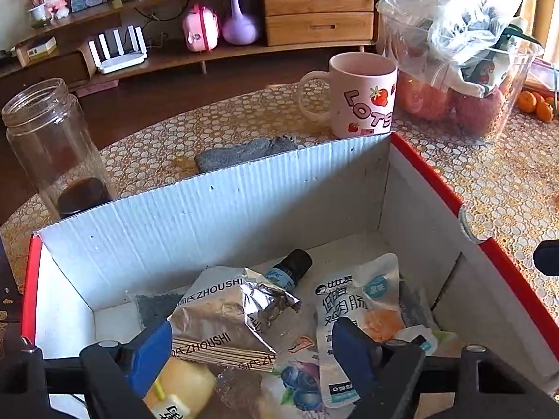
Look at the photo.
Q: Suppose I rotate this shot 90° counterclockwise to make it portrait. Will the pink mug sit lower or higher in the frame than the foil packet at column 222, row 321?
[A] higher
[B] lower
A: A
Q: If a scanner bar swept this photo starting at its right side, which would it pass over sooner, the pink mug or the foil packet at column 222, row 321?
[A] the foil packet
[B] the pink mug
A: B
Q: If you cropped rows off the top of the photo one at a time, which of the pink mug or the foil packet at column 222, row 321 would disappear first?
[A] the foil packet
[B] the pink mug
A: B
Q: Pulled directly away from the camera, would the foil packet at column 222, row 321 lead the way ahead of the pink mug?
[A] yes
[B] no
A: B
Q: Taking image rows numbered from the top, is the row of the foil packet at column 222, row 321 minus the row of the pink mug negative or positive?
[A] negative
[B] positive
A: B
